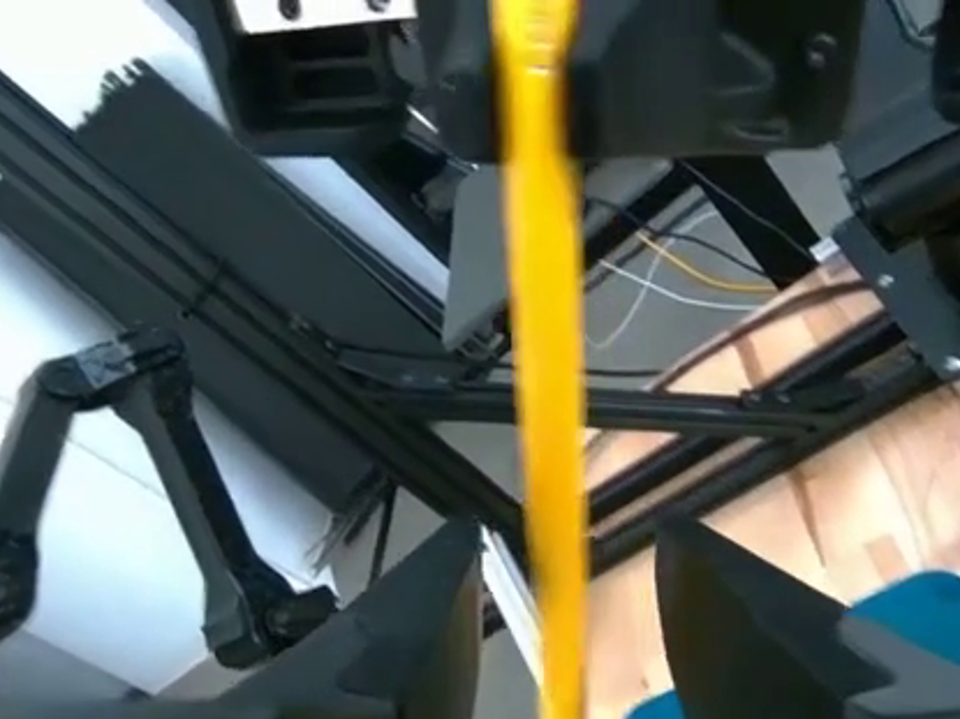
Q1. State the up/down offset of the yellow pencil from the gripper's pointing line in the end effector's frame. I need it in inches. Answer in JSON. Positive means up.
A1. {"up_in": 2.4}

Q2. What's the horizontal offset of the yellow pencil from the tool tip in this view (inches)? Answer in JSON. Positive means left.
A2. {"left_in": 0.3}

